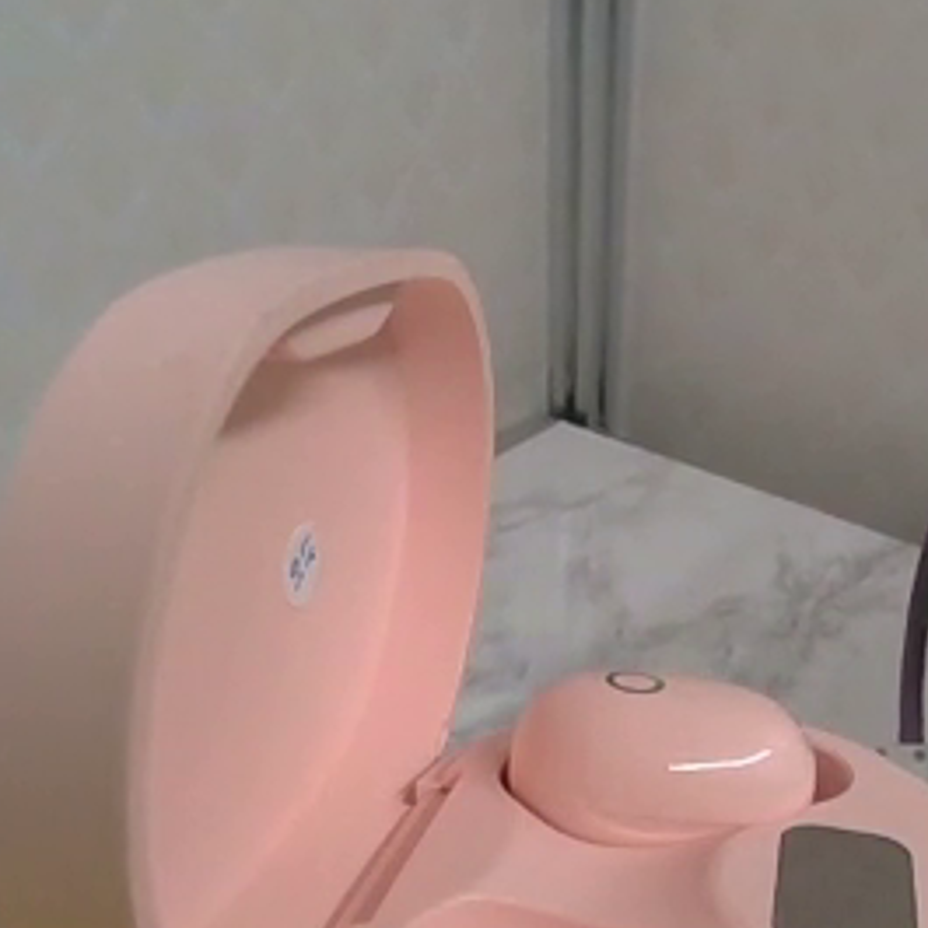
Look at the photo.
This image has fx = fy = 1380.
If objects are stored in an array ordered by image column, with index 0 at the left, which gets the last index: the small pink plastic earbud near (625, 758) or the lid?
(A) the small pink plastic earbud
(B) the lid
A
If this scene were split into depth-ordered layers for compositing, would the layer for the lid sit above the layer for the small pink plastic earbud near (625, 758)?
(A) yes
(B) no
A
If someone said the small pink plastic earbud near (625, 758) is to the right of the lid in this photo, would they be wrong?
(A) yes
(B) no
B
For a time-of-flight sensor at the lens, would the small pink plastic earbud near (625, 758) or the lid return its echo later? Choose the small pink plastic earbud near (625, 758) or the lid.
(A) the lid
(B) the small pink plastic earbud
B
